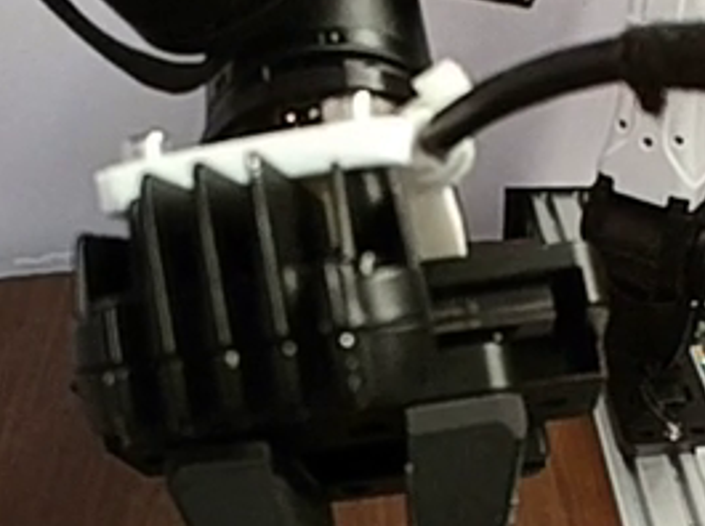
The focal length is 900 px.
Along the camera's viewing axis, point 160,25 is 7.0 in out.
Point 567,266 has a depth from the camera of 6.1 in.
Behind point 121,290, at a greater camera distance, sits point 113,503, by 17.9 in.
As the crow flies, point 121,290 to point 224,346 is 0.6 in.
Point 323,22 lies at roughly 7.6 in from the camera.
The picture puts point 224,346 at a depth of 3.1 in.
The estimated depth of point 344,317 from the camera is 3.0 in.
